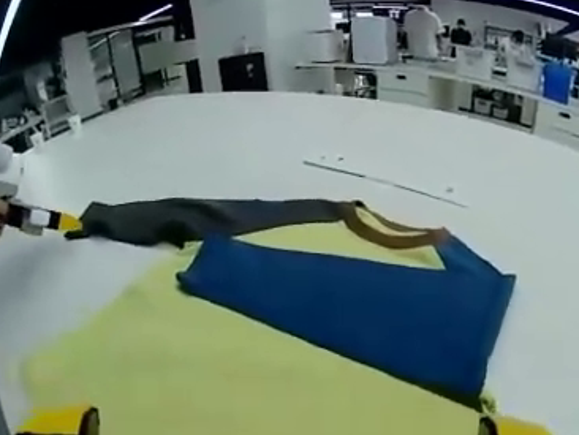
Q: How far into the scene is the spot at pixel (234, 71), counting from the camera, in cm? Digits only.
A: 269.5
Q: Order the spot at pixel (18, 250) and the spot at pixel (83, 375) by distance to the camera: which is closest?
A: spot at pixel (83, 375)
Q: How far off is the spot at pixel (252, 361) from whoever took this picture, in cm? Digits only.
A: 24.3
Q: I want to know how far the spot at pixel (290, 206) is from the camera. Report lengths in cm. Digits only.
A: 44.7
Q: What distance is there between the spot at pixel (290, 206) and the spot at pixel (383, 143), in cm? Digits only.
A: 33.1
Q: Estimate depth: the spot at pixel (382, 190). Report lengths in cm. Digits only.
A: 48.2
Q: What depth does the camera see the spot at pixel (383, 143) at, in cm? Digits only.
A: 67.1
